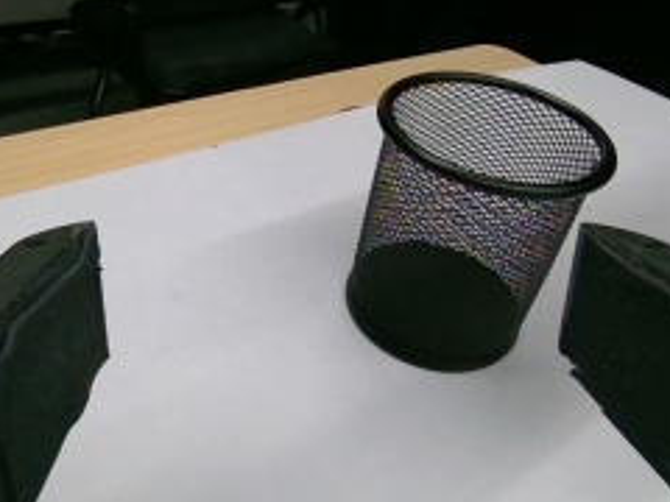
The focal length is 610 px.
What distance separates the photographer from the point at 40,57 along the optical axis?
1.837m

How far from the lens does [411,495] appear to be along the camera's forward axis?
0.219m

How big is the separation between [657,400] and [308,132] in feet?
1.125

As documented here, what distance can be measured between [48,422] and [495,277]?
0.602 feet

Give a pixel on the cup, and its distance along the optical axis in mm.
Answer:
(478, 218), 215 mm

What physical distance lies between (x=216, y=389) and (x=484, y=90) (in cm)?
17.0

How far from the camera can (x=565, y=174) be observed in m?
0.253

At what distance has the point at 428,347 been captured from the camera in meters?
0.260

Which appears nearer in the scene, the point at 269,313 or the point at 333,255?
the point at 269,313

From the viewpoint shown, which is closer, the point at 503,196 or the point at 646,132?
the point at 503,196

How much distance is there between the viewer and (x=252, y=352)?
0.257 meters

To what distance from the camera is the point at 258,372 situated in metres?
0.250

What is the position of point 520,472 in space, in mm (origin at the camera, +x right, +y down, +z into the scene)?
(70, 84, 233)

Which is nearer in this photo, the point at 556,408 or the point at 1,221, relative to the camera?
the point at 556,408

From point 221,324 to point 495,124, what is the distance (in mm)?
150

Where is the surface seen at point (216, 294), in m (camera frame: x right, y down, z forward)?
(-0.056, 0.020, 0.281)

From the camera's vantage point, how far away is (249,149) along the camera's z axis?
15.06 inches

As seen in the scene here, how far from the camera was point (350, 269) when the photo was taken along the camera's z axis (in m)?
0.309
